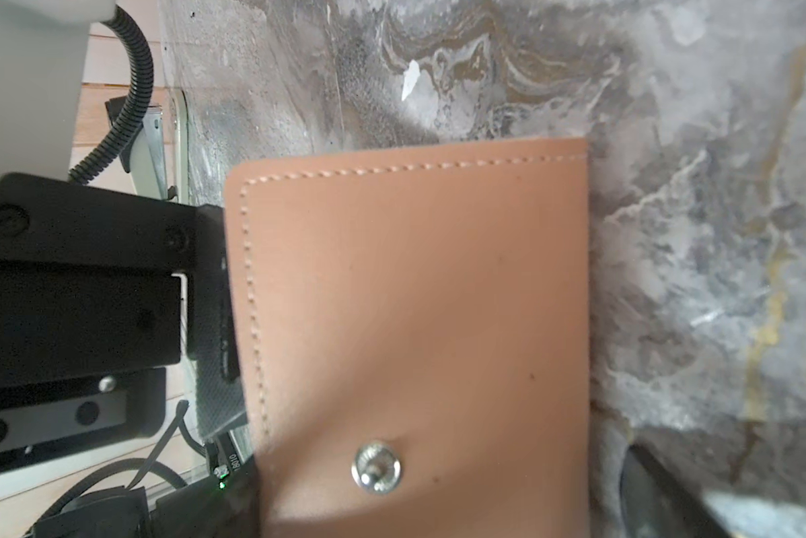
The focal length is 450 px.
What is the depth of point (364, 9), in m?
0.158
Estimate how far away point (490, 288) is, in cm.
8.2
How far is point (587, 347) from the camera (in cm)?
9.0
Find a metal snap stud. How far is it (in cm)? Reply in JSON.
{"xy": [377, 466], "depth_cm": 8.1}
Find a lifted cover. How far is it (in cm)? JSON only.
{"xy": [412, 310], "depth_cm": 8.0}
